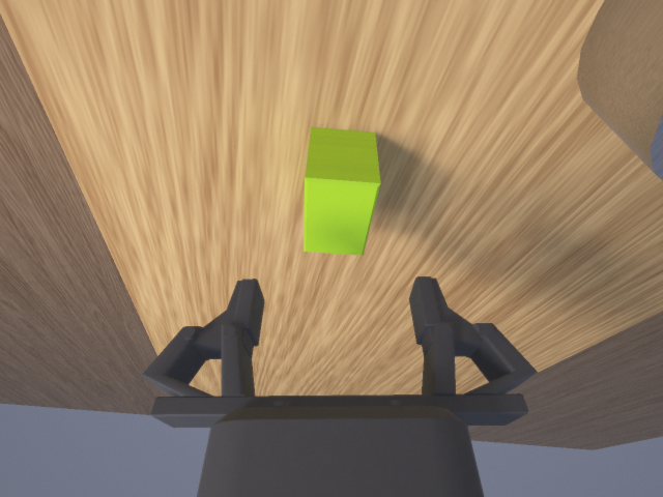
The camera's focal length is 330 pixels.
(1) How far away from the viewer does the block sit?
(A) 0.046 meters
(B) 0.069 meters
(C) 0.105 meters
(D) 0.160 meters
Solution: (D)
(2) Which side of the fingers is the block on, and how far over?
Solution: 0.002 meters right.
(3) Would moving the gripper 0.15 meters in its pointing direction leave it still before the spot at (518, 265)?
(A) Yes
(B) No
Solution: (B)
